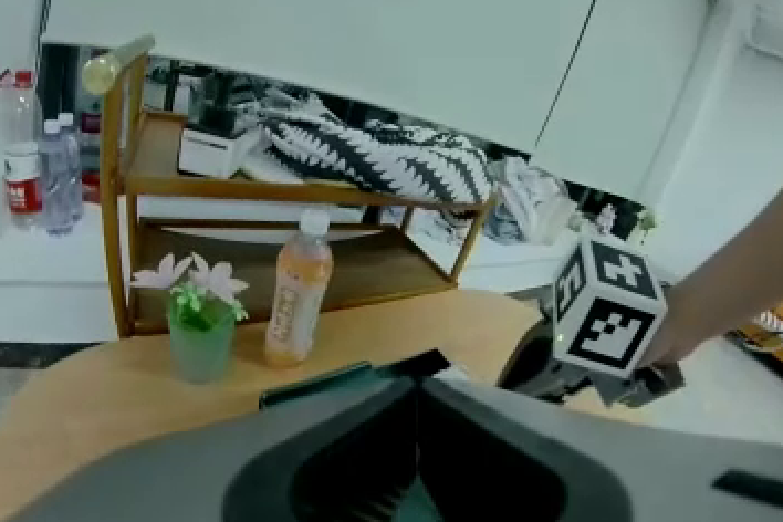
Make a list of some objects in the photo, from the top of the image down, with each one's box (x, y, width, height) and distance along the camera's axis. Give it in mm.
1. wooden shelf rack: [100, 55, 393, 283], 394 mm
2. black and white cloth: [259, 108, 234, 95], 500 mm
3. pink flower potted plant: [133, 254, 115, 129], 328 mm

